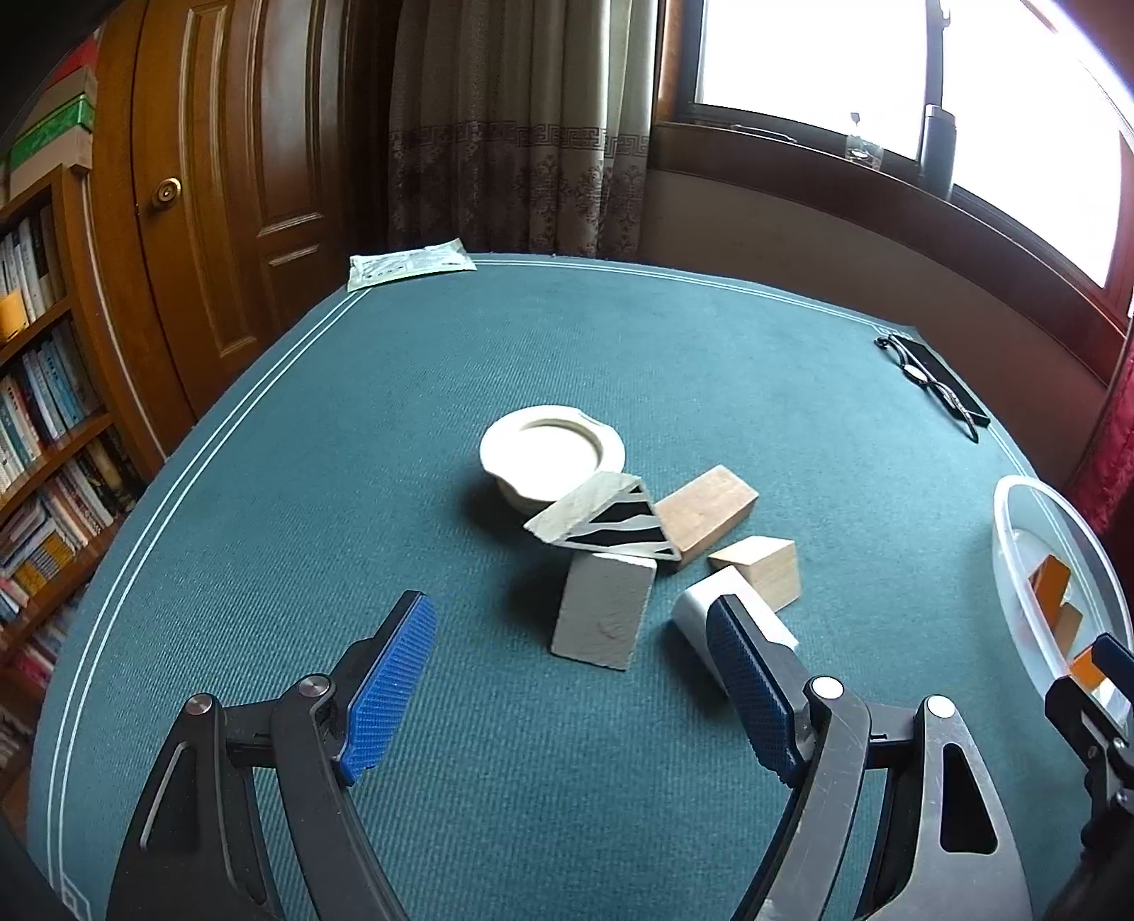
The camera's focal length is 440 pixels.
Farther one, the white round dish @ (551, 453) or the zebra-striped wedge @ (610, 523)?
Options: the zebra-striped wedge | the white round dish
the white round dish
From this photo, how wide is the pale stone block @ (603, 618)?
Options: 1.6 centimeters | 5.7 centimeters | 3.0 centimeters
3.0 centimeters
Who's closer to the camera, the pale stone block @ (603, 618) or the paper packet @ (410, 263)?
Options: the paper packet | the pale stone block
the pale stone block
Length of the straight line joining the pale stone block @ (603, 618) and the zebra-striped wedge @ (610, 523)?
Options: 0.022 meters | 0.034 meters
0.034 meters
